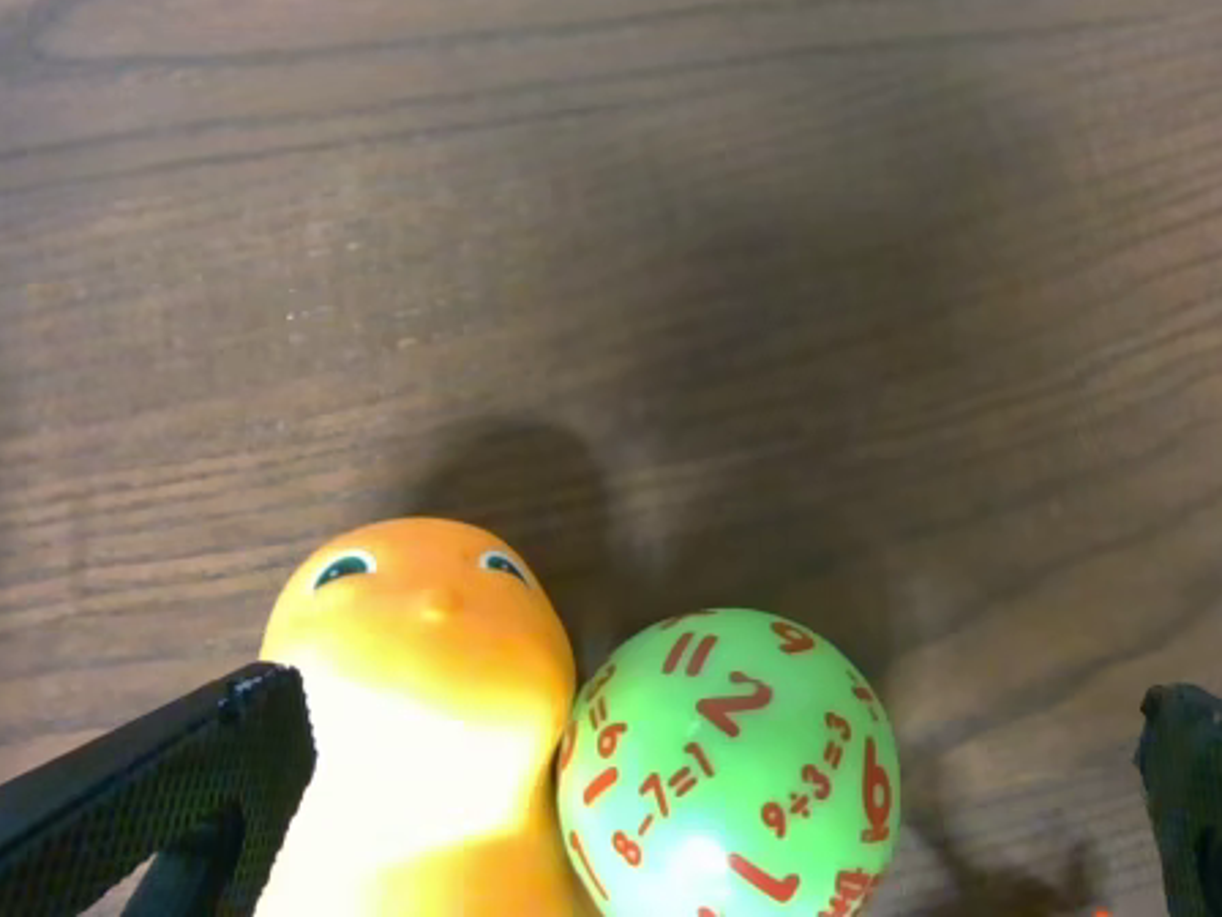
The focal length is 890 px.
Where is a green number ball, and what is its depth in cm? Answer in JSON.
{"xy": [726, 768], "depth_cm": 14.6}
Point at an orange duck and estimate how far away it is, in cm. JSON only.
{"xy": [421, 713], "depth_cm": 15.1}
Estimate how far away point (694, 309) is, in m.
0.234
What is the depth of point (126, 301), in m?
0.237
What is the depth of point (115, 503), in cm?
22.4
